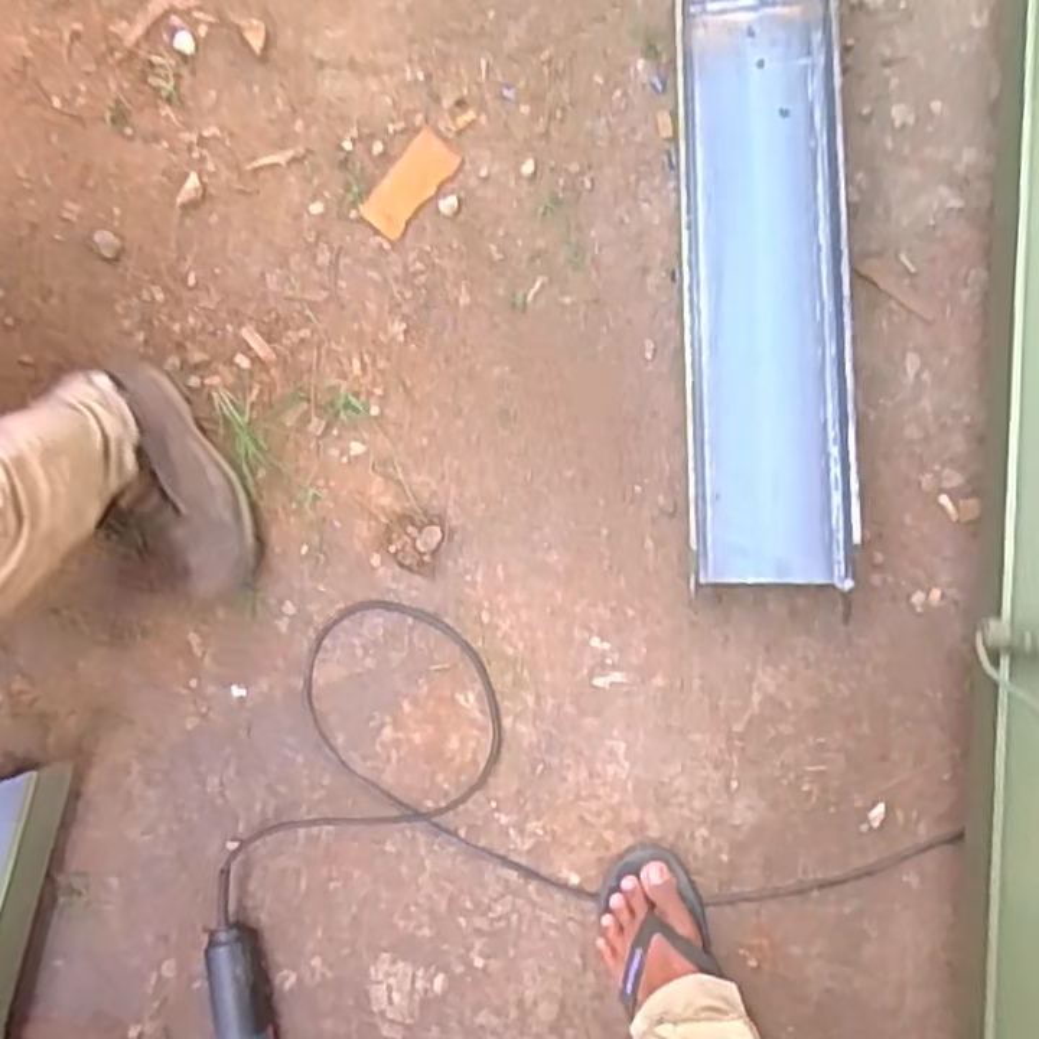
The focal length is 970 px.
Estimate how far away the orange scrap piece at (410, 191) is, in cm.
110.9
